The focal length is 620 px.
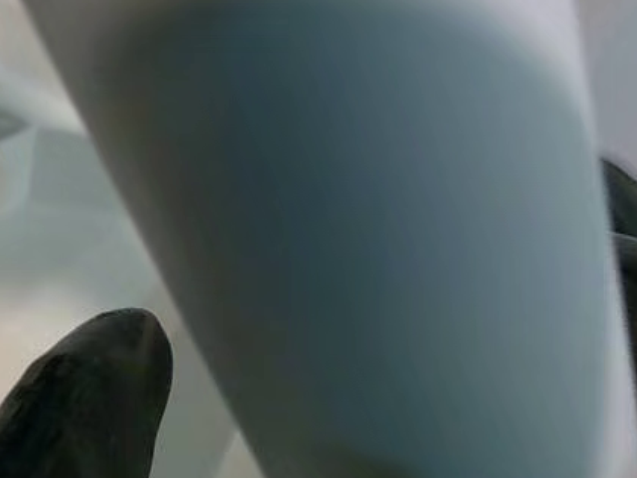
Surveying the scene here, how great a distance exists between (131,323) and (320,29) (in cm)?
4.8

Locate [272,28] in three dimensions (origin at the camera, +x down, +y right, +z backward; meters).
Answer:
(-0.022, -0.005, -0.064)

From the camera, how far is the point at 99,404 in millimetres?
71

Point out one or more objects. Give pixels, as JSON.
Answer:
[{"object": "leg", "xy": [364, 249]}]

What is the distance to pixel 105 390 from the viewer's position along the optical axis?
73 millimetres

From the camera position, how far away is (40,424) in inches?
2.55

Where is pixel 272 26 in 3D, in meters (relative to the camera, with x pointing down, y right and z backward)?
(-0.022, -0.005, -0.064)

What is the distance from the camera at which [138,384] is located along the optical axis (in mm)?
79

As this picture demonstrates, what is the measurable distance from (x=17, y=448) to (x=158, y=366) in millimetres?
24

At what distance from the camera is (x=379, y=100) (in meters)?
0.063

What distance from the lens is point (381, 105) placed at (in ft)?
0.207

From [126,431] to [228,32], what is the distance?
49 mm

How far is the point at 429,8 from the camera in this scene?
64 millimetres

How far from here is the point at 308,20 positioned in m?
0.062
